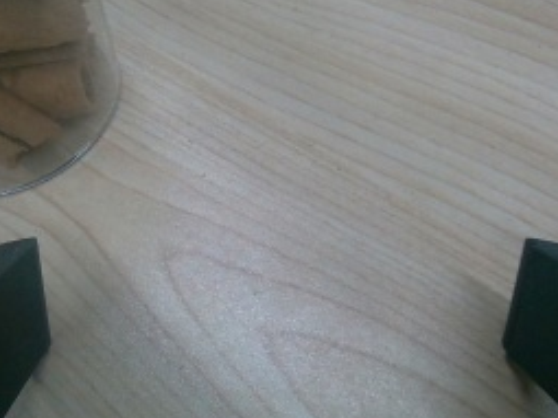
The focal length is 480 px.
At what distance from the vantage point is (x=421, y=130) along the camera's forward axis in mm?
159

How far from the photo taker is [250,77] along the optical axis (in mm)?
169

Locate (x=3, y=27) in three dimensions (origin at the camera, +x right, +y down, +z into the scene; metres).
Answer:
(-0.070, -0.046, 0.115)

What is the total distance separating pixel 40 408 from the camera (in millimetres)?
110

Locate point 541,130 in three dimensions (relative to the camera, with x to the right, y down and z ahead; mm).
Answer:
(83, -25, 161)

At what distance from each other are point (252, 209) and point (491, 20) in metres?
0.12

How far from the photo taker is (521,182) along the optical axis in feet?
0.49

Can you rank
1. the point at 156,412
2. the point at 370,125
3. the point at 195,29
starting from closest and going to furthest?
1. the point at 156,412
2. the point at 370,125
3. the point at 195,29

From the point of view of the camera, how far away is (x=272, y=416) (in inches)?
4.42

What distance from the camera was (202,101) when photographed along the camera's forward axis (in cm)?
16.2

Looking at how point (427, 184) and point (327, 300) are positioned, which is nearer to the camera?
point (327, 300)

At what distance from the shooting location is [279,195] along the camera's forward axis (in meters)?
0.14

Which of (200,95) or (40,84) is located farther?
(200,95)

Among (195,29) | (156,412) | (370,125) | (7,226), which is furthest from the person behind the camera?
(195,29)

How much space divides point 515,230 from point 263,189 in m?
0.07

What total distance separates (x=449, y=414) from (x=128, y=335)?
0.266ft

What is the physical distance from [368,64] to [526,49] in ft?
0.19

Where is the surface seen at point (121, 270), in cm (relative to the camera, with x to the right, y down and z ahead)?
(-4.4, 1.7, 12.9)

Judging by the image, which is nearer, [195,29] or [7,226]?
[7,226]

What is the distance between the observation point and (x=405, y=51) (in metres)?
0.18

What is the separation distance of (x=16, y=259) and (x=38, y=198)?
7.1 centimetres

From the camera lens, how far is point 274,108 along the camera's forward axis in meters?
0.16

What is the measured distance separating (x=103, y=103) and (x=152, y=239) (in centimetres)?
5.0
